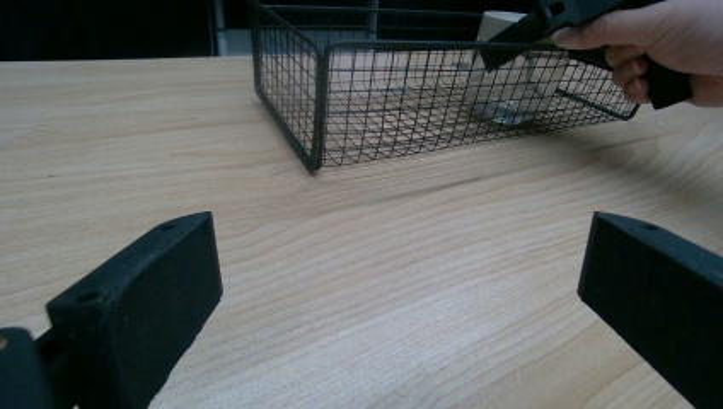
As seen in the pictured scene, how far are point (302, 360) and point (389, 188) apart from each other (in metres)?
0.131

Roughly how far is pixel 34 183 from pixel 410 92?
13.10 inches

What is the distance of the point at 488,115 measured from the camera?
353 millimetres

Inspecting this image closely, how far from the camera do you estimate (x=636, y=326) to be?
76 millimetres

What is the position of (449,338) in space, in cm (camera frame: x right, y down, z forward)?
(3.7, 5.5, 15.1)

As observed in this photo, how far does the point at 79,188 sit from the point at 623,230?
0.253 meters

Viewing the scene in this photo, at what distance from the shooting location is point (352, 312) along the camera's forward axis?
157 mm

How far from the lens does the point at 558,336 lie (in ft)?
0.514

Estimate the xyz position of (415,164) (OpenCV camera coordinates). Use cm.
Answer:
(4.1, -2.9, 27.3)

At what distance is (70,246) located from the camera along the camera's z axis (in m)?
0.172

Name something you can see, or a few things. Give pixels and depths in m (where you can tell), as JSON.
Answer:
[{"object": "tub", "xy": [512, 80], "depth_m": 0.323}, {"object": "basket", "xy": [290, 77]}]

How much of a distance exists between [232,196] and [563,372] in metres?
0.185

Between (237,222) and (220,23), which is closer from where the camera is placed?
(237,222)

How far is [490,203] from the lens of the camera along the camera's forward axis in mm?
238

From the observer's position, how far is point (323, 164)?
257 mm

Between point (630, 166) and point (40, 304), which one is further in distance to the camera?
point (630, 166)

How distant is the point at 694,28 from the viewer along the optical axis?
233mm

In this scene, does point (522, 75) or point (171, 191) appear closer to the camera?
point (171, 191)
